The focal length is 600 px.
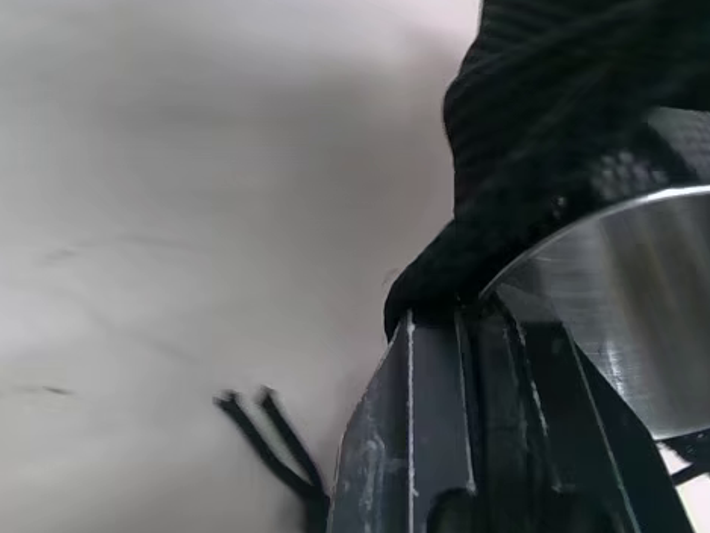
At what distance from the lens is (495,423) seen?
6.4cm

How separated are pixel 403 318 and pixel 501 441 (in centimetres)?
2.2

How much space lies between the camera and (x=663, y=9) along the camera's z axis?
2.51 inches

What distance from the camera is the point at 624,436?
0.200ft

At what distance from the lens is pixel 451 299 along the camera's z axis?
0.081 meters

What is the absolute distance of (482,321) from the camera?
0.076 m

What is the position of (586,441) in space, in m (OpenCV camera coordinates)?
(0.024, 0.018, 0.060)

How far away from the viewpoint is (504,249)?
0.077 metres

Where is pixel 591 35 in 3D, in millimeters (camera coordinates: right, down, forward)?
(29, -29, 71)

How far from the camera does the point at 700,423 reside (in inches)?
4.23

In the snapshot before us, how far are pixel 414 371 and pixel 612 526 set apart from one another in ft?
0.083

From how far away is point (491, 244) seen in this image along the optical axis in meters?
0.076
